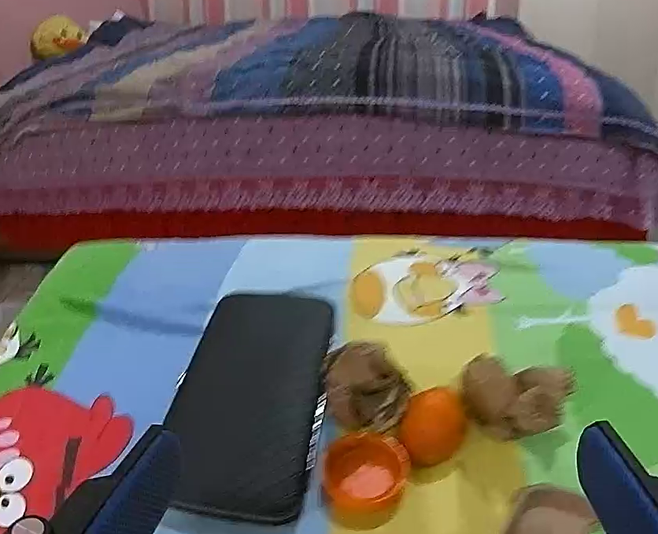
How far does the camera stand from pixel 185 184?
1083mm

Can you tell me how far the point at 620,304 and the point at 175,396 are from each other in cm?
30.8

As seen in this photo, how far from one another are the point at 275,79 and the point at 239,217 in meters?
0.321

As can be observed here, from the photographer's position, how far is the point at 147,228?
3.778 feet

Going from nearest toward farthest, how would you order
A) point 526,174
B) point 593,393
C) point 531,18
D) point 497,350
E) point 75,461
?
point 75,461 < point 593,393 < point 497,350 < point 526,174 < point 531,18

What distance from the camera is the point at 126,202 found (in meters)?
1.122

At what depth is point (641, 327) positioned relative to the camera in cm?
29.1

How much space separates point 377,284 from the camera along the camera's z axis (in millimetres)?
339

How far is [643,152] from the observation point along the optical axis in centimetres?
86.7

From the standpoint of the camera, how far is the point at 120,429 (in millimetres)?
248

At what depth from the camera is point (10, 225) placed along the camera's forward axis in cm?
122.4

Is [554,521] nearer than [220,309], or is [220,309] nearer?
[554,521]

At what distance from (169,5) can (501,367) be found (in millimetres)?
3173

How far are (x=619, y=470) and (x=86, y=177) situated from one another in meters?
1.253

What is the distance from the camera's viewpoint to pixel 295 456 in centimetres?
21.9

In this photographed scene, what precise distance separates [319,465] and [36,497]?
15.9cm

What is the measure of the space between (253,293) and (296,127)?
0.737 metres

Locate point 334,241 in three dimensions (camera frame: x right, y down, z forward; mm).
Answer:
(4, -21, 395)

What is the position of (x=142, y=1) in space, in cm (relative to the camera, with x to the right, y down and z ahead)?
(-123.2, -171.5, 264.3)

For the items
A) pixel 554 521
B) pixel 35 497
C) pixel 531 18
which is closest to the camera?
pixel 554 521

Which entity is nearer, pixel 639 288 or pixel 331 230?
pixel 639 288

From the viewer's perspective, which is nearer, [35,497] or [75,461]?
[35,497]

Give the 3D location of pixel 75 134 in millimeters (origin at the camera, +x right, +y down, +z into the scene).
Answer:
(-624, -329, 1048)
